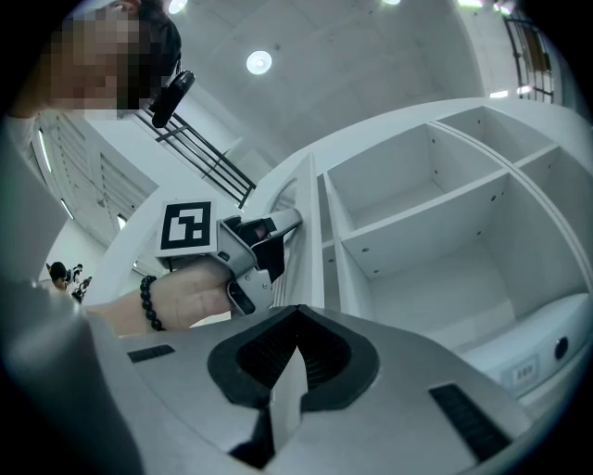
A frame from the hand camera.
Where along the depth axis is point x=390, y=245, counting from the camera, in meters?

Around 0.265 meters.

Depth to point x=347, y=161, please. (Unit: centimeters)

43.1 centimeters or so.

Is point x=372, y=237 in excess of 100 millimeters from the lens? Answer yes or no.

Yes

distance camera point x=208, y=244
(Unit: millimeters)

The camera is 118 millimeters from point x=208, y=244.

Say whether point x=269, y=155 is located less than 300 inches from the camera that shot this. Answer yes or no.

Yes

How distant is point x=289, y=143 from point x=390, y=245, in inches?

Straight line: 187.1 inches.

